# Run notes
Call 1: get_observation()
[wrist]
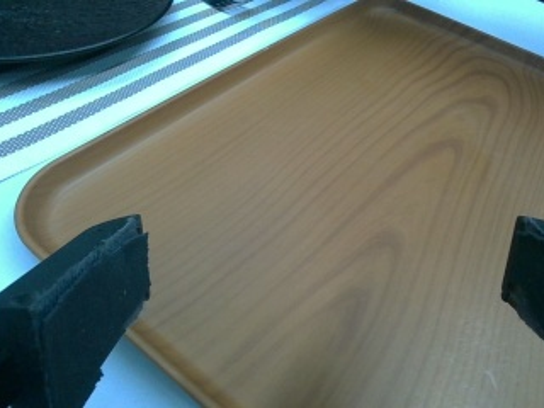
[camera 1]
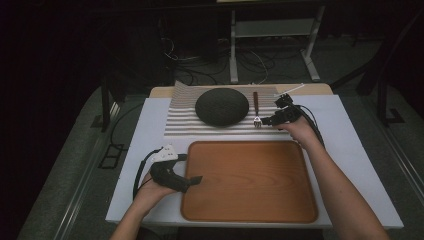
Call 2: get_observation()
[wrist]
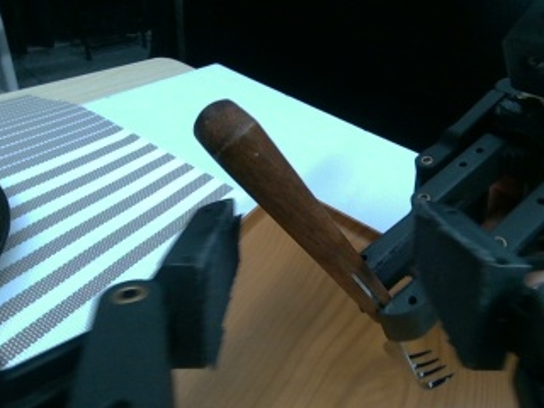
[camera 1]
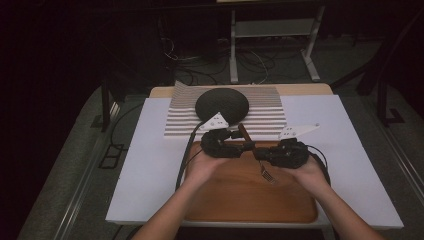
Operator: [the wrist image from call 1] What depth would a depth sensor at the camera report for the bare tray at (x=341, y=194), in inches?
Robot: 7.7
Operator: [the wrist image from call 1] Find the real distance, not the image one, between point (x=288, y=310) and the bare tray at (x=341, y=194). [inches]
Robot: 2.9
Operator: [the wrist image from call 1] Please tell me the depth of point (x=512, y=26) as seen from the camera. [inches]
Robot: 15.0
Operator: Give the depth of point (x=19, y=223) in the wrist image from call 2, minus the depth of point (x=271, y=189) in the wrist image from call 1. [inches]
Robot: 3.0
